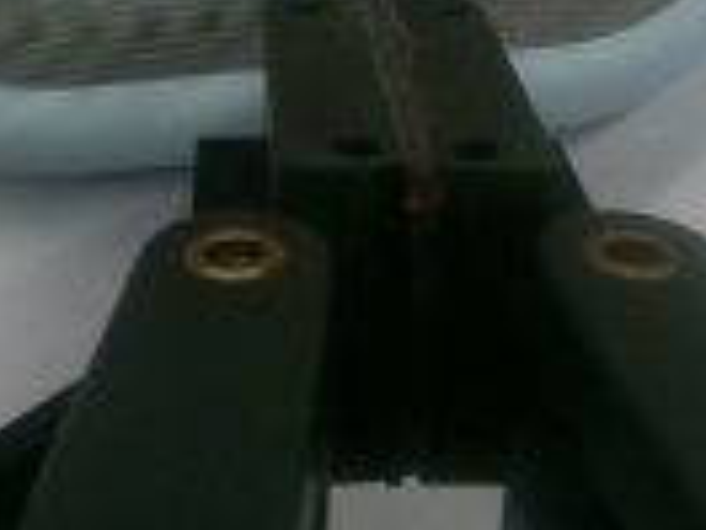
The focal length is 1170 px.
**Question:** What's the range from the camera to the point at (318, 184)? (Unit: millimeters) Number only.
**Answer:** 84

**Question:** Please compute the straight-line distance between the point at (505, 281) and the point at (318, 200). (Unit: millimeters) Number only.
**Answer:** 15

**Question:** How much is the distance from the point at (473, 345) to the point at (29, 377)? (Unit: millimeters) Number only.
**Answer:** 54

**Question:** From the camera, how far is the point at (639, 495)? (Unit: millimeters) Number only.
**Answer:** 67

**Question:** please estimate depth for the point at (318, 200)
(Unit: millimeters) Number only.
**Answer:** 85

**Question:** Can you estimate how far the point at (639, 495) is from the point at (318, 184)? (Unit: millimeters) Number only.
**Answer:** 32

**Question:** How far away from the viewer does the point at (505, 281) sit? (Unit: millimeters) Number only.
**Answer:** 87

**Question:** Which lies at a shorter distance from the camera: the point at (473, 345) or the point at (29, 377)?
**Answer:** point at (473, 345)

